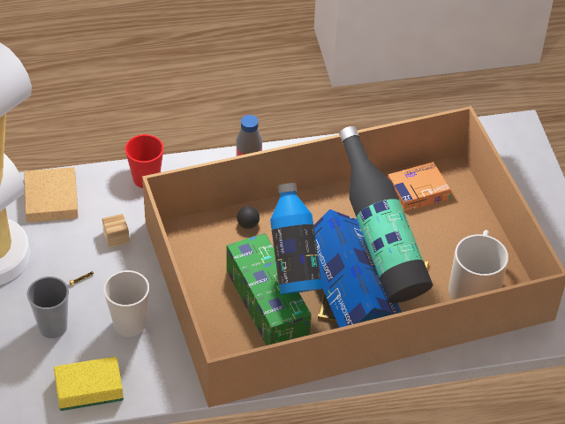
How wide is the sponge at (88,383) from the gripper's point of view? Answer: 0.07 meters, roughly.
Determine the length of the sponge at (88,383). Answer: around 0.10 meters
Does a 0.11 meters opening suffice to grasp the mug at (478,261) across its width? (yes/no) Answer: Yes.
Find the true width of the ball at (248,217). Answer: Something like 0.04 meters.
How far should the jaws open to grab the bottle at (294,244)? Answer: Something like 0.07 meters.
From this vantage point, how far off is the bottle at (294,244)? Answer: Somewhere near 2.29 meters.
